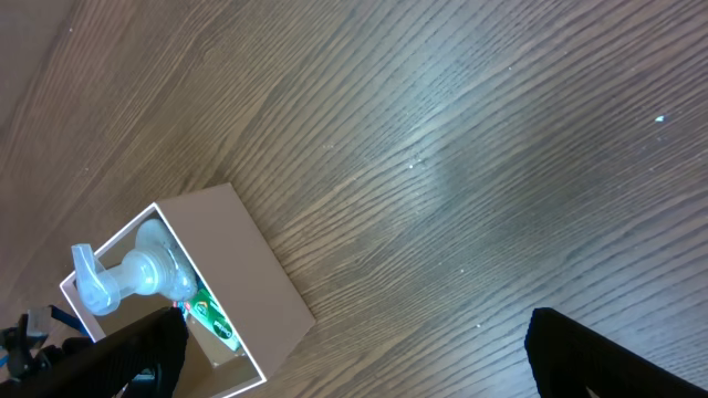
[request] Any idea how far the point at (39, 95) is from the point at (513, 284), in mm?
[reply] Approximately 646 millimeters
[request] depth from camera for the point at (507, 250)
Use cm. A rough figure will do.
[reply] Approximately 32 centimeters
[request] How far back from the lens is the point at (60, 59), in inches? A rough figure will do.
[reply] Approximately 18 inches
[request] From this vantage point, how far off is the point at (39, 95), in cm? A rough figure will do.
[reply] Approximately 50 centimeters
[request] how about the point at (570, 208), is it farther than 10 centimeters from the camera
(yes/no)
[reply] Yes
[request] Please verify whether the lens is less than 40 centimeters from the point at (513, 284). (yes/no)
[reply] Yes
